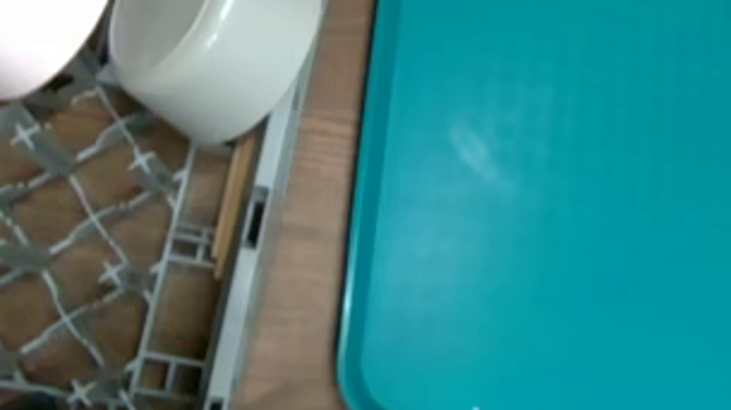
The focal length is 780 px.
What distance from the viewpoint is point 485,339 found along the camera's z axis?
18.62 inches

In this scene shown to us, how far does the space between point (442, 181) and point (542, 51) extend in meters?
0.112

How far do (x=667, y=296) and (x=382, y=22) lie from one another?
9.95 inches

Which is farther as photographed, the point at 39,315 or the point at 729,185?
the point at 729,185

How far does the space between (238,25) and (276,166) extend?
0.067m

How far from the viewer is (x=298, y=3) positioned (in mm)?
360

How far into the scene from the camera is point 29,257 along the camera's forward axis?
409 mm

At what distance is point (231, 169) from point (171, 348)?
0.104 meters

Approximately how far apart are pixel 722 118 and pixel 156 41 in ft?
1.223

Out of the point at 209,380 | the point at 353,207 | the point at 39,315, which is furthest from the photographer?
the point at 353,207

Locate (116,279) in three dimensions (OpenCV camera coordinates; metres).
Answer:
(-0.131, 0.039, 0.433)

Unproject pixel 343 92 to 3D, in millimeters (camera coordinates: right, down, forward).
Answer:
(-12, -70, 483)

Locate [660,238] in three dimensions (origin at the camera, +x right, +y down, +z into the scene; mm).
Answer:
(194, 22, 496)

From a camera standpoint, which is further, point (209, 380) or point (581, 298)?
point (581, 298)

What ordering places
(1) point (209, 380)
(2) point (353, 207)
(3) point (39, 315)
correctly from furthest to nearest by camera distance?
(2) point (353, 207) > (3) point (39, 315) > (1) point (209, 380)

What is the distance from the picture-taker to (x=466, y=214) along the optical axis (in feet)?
1.579

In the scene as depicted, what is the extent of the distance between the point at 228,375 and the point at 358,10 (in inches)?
9.69

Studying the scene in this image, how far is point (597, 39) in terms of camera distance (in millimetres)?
508

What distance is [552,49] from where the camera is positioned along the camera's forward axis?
19.80 inches

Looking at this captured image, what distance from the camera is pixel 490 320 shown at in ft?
1.557

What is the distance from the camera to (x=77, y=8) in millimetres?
361

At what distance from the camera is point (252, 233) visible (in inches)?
15.22

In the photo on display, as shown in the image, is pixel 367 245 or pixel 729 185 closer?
pixel 367 245
